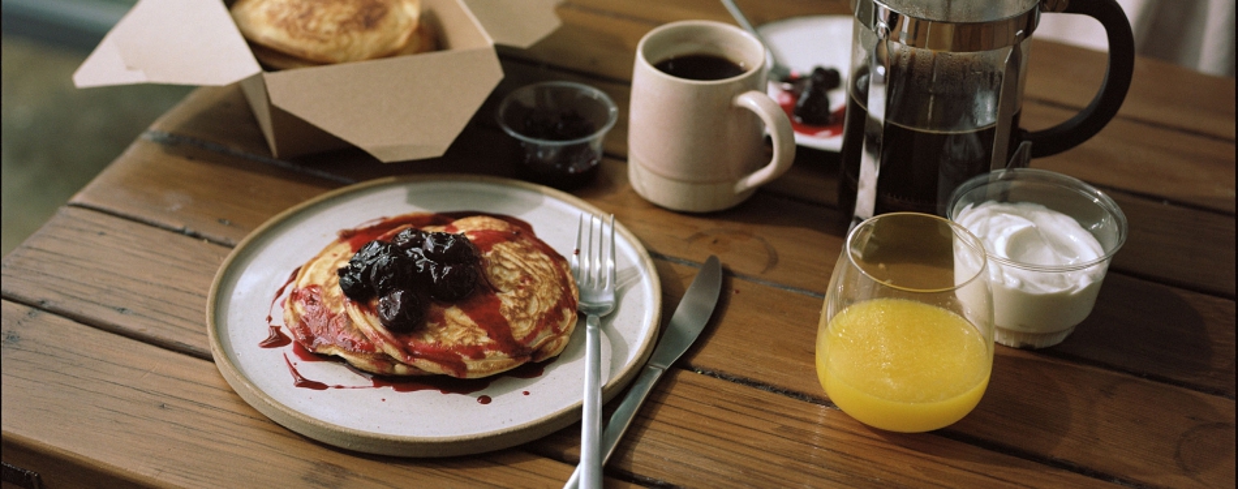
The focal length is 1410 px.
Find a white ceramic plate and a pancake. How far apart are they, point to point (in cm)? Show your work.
White ceramic plate: at (422, 407), depth ≈ 71.5 cm
Pancake: at (448, 329), depth ≈ 73.2 cm
Gap in the image plane ≈ 4.0 cm
Depth gap = 73.2 − 71.5 = 1.7 cm
Distance = √(gap in the image plane² + depth gap²) = √(4.0² + 1.7²) = 4.3 cm
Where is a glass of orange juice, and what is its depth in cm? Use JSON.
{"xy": [906, 325], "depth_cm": 69.4}
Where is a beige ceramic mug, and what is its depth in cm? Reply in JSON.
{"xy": [703, 118], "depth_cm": 82.3}
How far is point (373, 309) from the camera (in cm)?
73.9
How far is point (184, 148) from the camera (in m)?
0.931
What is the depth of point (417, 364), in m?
0.720
